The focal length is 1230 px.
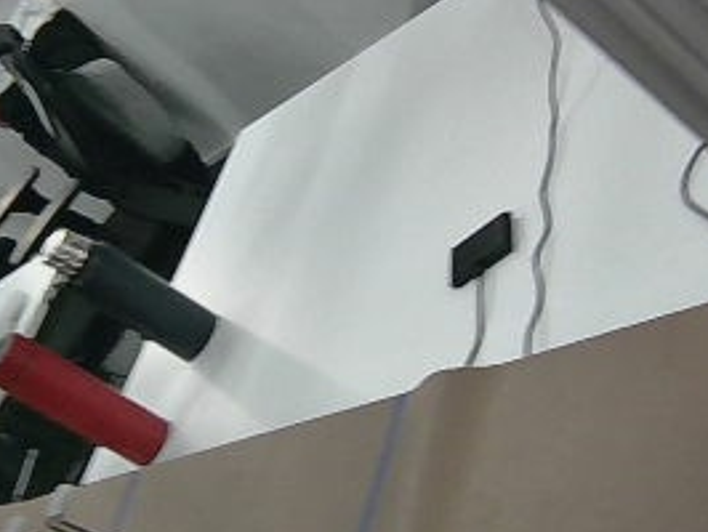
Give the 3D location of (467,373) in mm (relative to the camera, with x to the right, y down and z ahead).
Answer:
(79, 75, 860)

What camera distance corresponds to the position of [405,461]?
2.784ft

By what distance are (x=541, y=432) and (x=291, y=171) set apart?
765 millimetres

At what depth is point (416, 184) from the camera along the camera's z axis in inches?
49.31

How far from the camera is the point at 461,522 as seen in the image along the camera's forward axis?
2.531 feet

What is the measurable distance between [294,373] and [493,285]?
247 mm

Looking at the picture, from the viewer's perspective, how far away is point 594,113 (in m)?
1.086

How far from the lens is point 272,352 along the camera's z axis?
4.092ft

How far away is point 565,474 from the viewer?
0.726 meters

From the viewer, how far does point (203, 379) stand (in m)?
1.318

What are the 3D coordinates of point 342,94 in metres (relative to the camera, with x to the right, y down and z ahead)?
(-0.015, -0.211, 1.502)

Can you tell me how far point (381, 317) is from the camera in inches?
45.07

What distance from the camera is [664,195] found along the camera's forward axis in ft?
3.133

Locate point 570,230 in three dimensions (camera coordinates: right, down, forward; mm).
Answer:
(177, -30, 1008)
